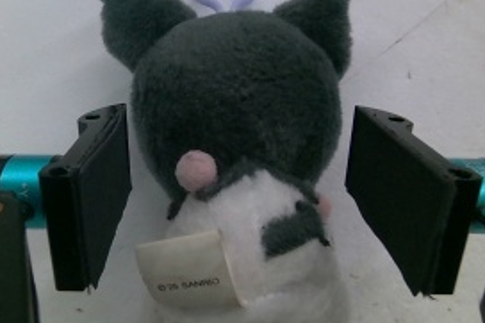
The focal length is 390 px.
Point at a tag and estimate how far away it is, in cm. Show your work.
Pixel: (184, 268)
Edge pixels: (145, 283), (229, 267)
Span in the image = sqrt((229 - 145)^2 + (283 - 267)^2) = 86 px
Real span: about 1.7 cm
Distance from the camera = focal length * real span / span in the image = 390 * 1.7 / 86 = 7.7 cm
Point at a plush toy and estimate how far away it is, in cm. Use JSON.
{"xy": [239, 72], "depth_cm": 10.0}
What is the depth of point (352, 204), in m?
0.137
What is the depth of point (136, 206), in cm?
14.0
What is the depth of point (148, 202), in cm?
14.1
